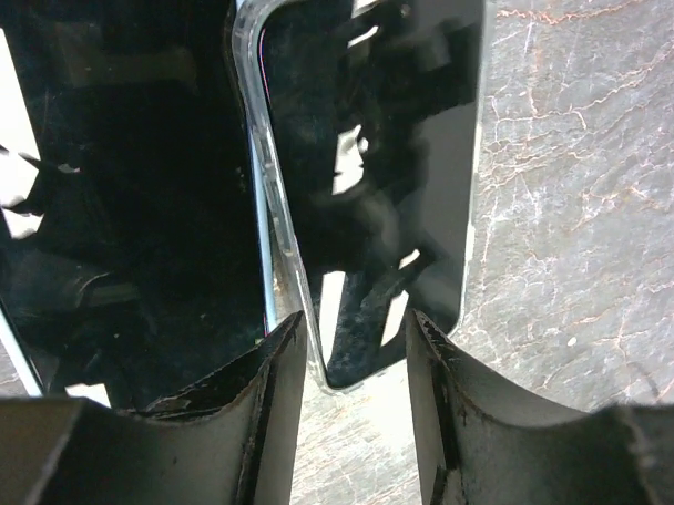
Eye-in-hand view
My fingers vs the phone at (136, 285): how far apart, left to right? 6.4 centimeters left or so.
